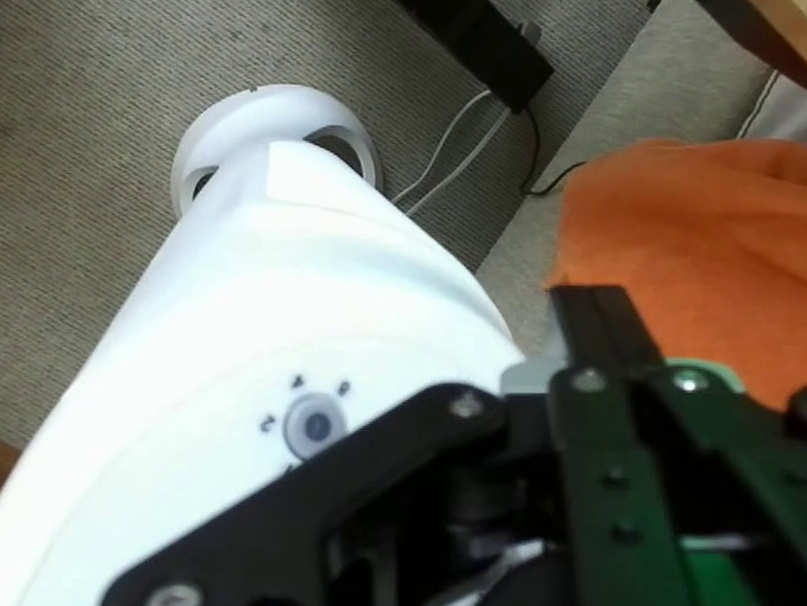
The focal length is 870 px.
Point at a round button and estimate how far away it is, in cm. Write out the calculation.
Pixel: (313, 418)
Edges: (286, 439), (338, 406)
Size in pixels = sqrt((338 - 286)**2 + (439 - 406)**2) = 62 px
Physical size ~ 1.2 cm
Depth = focal length * physical size / size in pixels = 870 * 1.2 / 62 = 16.8 cm
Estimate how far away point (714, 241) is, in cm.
57.0
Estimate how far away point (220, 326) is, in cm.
18.1
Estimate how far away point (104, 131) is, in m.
1.072
